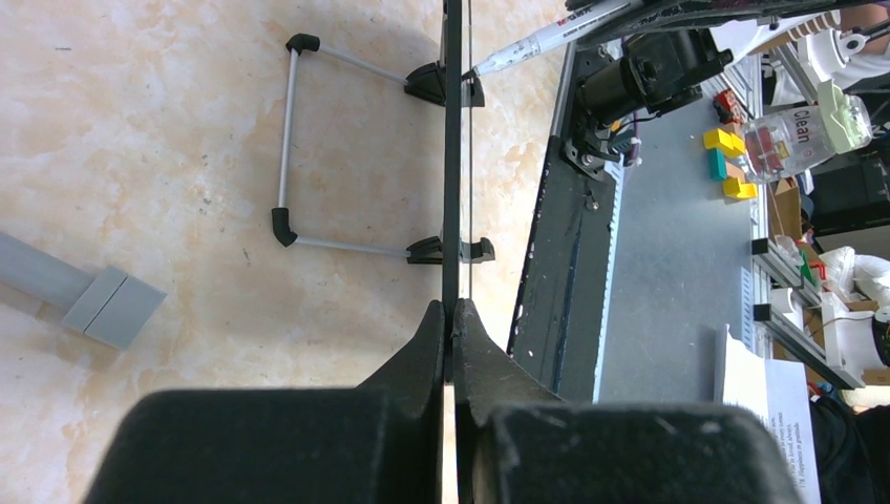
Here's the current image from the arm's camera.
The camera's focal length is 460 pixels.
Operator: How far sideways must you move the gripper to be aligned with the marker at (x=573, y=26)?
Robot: It's 5.0 cm right.
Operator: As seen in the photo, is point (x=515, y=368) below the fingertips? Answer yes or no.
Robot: Yes.
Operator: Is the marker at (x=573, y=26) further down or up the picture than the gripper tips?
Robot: In the picture, the marker at (x=573, y=26) appears further up.
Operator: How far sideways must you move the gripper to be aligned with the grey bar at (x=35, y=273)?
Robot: It's 19.2 cm left.
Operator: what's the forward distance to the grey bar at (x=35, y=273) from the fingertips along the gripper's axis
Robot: That'd be 4.3 cm.
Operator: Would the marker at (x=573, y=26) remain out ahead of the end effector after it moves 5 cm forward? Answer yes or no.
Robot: Yes.
